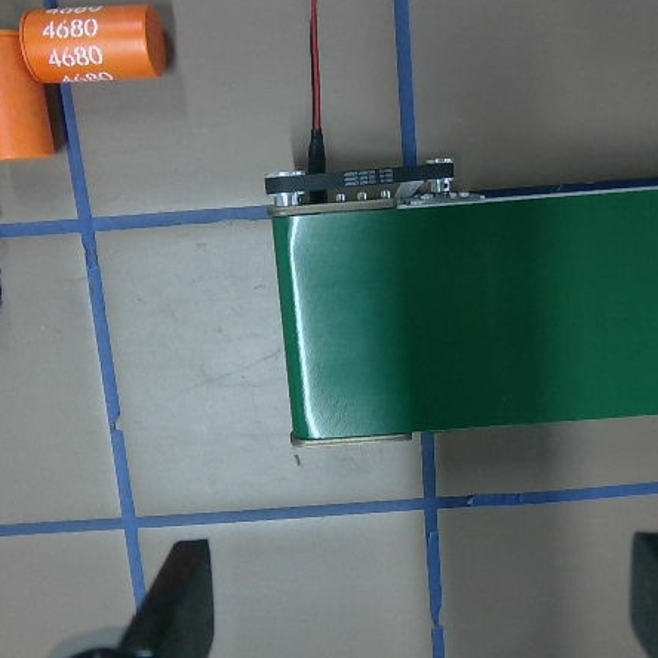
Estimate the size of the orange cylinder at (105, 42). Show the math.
Real span: about 9.0 cm
Endpoints: (22, 48), (164, 39)
Span in the image = sqrt((164 - 22)^2 + (48 - 39)^2) = 142 px
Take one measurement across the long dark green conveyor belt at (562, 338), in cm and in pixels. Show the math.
Real span: about 14.6 cm
Endpoints: (552, 196), (569, 420)
Span in the image = sqrt((569 - 552)^2 + (420 - 196)^2) = 225 px
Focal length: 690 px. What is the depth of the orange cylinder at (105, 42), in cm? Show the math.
Distance = focal length * real span / span in the image = 690 * 9.0 / 142 = 43.7 cm
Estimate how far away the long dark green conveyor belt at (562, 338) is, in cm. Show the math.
Distance = focal length * real span / span in the image = 690 * 14.6 / 225 = 44.8 cm
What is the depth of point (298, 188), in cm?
42.7
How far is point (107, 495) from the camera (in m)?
0.54
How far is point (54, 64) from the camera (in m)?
0.45
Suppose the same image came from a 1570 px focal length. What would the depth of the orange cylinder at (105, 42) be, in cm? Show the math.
Distance = focal length * real span / span in the image = 1570 * 9.0 / 142 = 99.5 cm
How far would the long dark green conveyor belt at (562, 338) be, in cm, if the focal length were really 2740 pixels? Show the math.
Distance = focal length * real span / span in the image = 2740 * 14.6 / 225 = 177.8 cm
